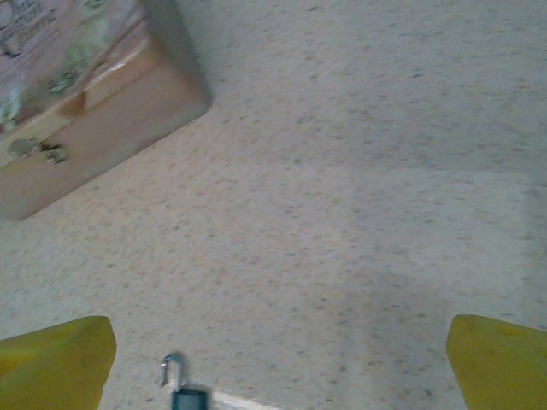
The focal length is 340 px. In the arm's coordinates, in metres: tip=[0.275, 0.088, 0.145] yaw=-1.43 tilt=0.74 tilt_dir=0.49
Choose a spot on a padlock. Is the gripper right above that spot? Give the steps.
Padlock: pixel (186, 397)
Where the gripper would land: (340, 304)
Error right in the picture ≈ -0.109 m
Error up in the picture ≈ -0.064 m
Picture right, in the arm's axes = (cos(yaw), sin(yaw)) = (cos(-1.43), sin(-1.43)) = (0.140, -0.990)
Picture up, in the arm's axes = (-sin(yaw), cos(yaw)) = (0.990, 0.140)
Move = error right × picture right + error up × picture up = -0.109 × (0.140, -0.990) + (-0.064) × (0.990, 0.140) = (-0.079, 0.099) m
Goal = tip + move = (0.275, 0.088) + (-0.079, 0.099) = (0.196, 0.187) m
Distance to move = √((-0.079)² + 0.099²) = 0.127 m
Lined up (within 0.02 m)? 0.127 ≥ 0.02, so no
